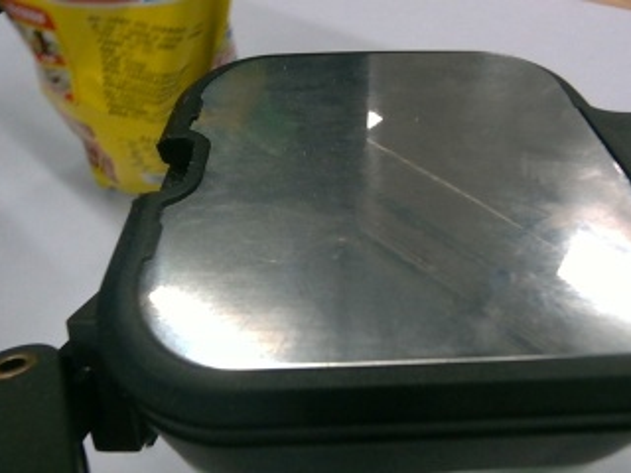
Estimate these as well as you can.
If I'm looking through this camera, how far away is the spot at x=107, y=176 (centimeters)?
22.2 centimeters
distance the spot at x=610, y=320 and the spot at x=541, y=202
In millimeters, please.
23 millimeters
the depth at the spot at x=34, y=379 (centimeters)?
7.0 centimeters
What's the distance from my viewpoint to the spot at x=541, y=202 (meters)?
0.075 meters
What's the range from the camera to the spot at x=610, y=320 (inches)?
2.4 inches
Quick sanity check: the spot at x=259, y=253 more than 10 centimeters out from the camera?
no
